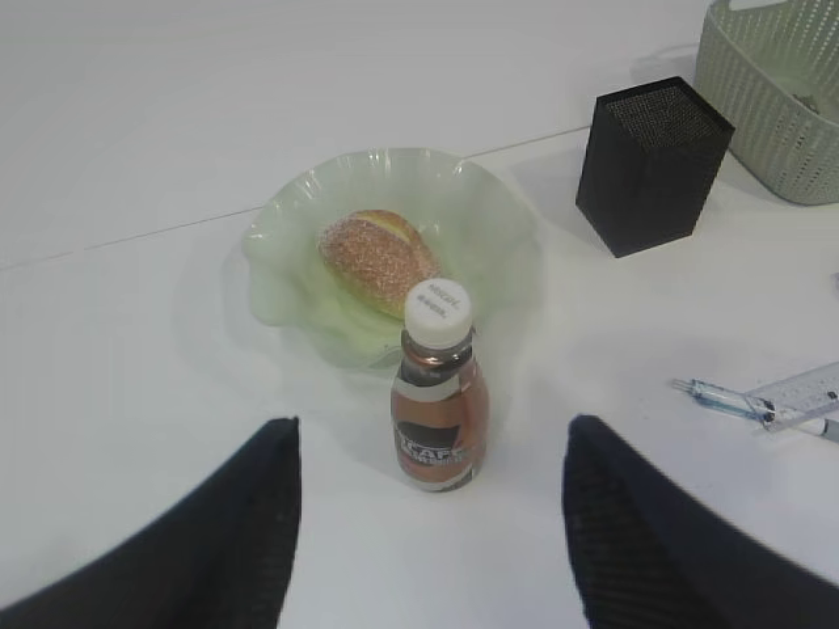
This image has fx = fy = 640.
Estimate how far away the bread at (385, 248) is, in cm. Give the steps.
Real size ~ 6.6 cm
Opposite edges: (349, 290), (407, 223)
Apparent size = sqrt((407 - 349)**2 + (290 - 223)**2) = 89 px
Depth = focal length * real size / apparent size = 640 * 6.6 / 89 = 47.5 cm
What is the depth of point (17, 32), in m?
0.78
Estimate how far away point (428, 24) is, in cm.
76.0
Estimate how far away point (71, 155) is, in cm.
63.5
